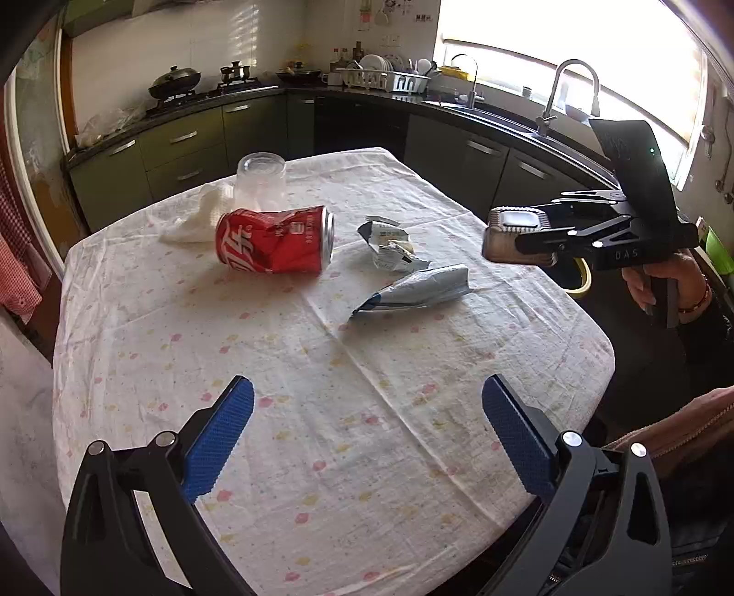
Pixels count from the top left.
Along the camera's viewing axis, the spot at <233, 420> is 90 millimeters out.
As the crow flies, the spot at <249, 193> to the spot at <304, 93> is 1324 millimeters.
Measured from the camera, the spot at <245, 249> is 238 millimeters away.
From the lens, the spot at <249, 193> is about 274 millimeters away.
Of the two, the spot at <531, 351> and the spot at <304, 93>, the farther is the spot at <304, 93>.
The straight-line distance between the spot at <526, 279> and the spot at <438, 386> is 197 millimeters.
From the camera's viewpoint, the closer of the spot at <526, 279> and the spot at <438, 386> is the spot at <438, 386>.
